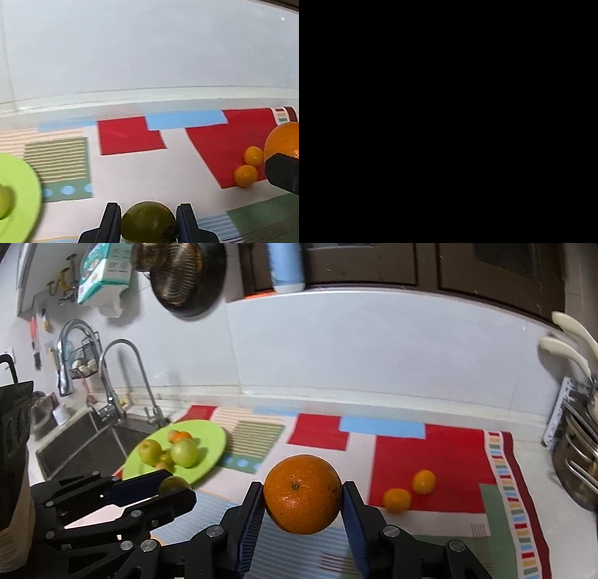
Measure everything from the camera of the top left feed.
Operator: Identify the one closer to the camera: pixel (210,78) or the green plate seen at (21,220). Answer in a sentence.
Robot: When pixel (210,78) and the green plate seen at (21,220) are compared by distance to the camera, the closer is the green plate seen at (21,220).
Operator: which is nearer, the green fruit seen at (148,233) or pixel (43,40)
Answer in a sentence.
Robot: Looking at the green fruit seen at (148,233) and pixel (43,40), the camera sits closer to the green fruit seen at (148,233).
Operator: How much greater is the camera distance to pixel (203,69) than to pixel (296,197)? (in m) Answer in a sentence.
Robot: Along the viewing axis, pixel (203,69) lies beyond pixel (296,197) by 0.160 metres.
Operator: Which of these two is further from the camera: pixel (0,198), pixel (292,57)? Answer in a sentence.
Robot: Seen from the camera, of pixel (0,198) and pixel (292,57) the further one is pixel (292,57).
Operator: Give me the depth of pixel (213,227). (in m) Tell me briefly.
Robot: Pixel (213,227) lies at roughly 0.265 metres from the camera.
